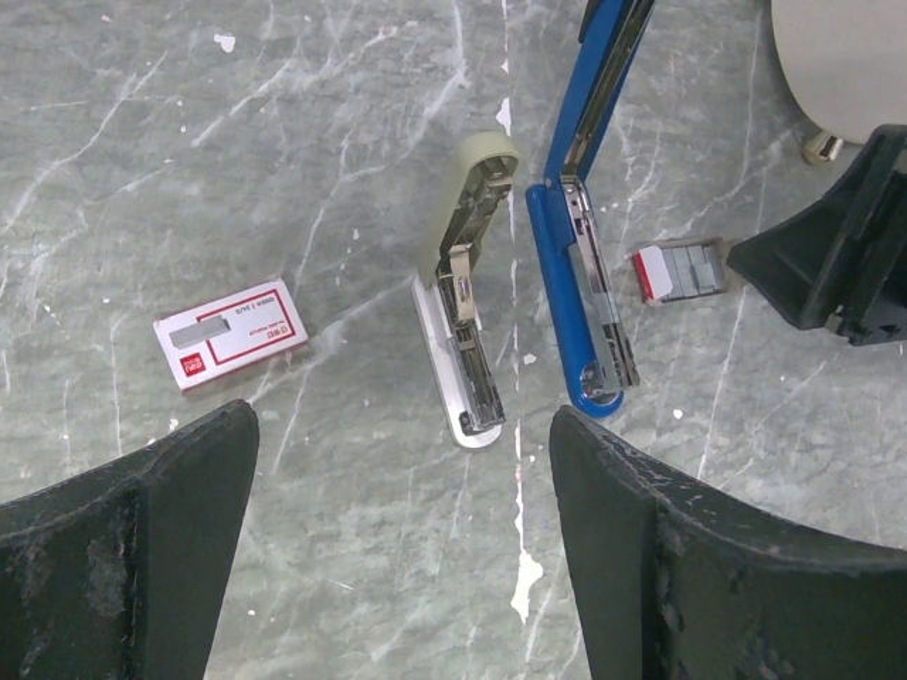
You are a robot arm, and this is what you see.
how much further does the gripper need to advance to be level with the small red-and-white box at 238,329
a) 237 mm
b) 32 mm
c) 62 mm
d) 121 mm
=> d)
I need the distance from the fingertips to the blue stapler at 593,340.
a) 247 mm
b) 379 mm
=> a)
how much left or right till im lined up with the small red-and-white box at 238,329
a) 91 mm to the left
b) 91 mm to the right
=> a)
